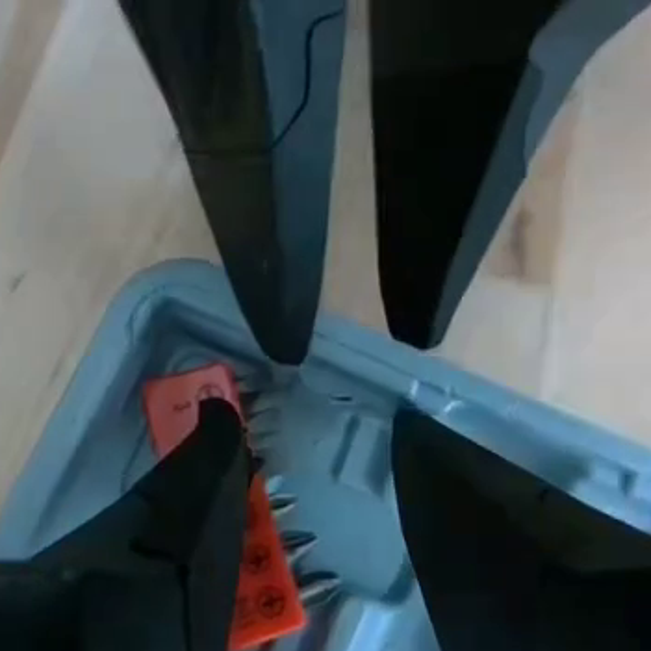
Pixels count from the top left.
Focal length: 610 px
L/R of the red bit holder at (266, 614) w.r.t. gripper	left
